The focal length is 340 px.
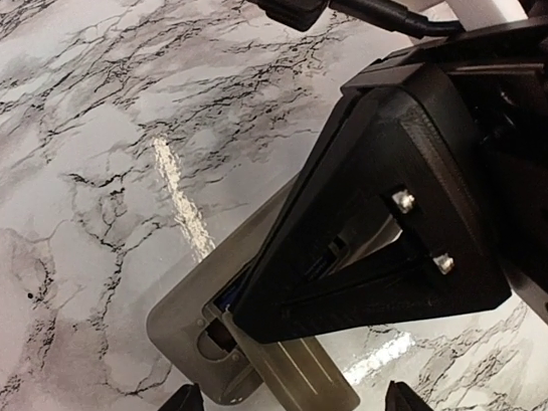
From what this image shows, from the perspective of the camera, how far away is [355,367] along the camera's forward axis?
136 mm

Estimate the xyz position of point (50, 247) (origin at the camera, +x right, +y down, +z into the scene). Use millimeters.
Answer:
(-99, 17, 127)

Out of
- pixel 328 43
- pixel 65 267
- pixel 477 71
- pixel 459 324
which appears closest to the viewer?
pixel 477 71

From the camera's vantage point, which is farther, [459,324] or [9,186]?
[459,324]

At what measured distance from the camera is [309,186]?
0.279 ft

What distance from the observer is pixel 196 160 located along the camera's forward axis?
0.489 feet

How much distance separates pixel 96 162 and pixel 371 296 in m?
0.128

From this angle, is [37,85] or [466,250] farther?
[37,85]

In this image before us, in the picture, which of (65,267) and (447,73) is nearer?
(447,73)

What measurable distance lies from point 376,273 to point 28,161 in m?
0.160

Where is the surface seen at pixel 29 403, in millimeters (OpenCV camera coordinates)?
(-111, 85, 106)

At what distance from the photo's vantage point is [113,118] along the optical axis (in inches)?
5.81

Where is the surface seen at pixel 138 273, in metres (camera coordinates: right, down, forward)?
(-0.057, 0.028, 0.132)

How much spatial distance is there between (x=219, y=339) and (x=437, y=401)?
0.117m

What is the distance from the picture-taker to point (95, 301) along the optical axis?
0.125m

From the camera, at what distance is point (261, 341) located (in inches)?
3.99

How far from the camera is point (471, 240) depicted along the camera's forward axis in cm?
6.9

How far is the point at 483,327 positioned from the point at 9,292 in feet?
0.781

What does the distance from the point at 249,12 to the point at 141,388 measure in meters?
0.201

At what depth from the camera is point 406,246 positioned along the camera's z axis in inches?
4.14

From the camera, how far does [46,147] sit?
13.8 cm

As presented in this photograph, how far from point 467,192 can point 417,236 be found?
0.016 m

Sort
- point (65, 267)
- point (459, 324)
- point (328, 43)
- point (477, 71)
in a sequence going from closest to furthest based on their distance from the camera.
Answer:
point (477, 71) → point (65, 267) → point (459, 324) → point (328, 43)
